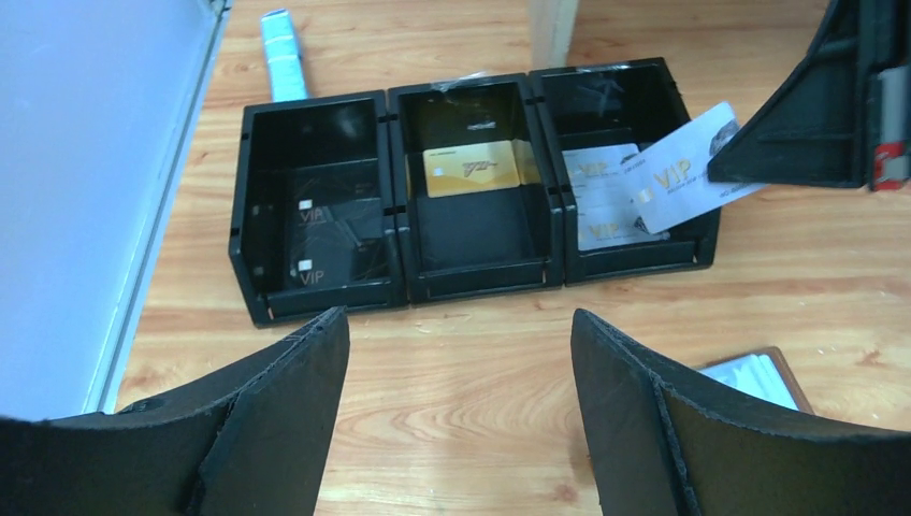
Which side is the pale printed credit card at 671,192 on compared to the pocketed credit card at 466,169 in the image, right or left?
right
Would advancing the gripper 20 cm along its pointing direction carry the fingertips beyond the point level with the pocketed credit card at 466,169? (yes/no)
no
